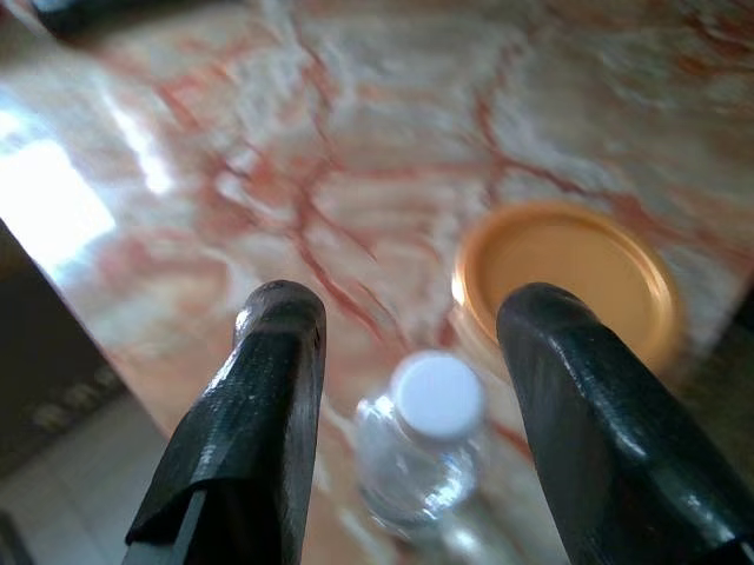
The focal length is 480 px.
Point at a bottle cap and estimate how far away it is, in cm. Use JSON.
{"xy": [437, 394], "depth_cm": 13.8}
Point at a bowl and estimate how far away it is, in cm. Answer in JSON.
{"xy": [564, 270], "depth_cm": 28.3}
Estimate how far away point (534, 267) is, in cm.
28.1
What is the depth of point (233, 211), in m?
0.359
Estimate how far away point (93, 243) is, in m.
0.338
